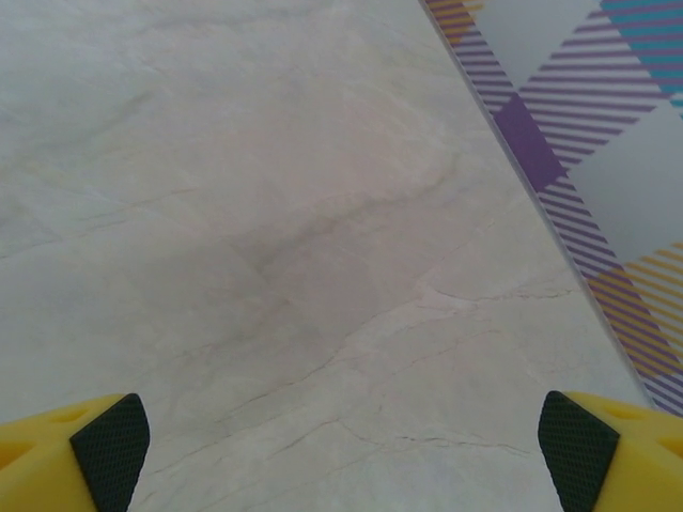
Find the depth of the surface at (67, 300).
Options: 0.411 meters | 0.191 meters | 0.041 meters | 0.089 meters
0.191 meters
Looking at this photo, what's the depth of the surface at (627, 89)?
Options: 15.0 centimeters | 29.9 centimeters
29.9 centimeters
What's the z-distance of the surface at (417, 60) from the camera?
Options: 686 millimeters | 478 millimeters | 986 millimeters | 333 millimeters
333 millimeters
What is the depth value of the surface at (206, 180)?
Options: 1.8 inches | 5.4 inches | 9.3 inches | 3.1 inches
9.3 inches
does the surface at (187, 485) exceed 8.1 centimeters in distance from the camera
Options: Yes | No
Yes
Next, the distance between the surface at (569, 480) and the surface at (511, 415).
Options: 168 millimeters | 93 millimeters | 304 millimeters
168 millimeters
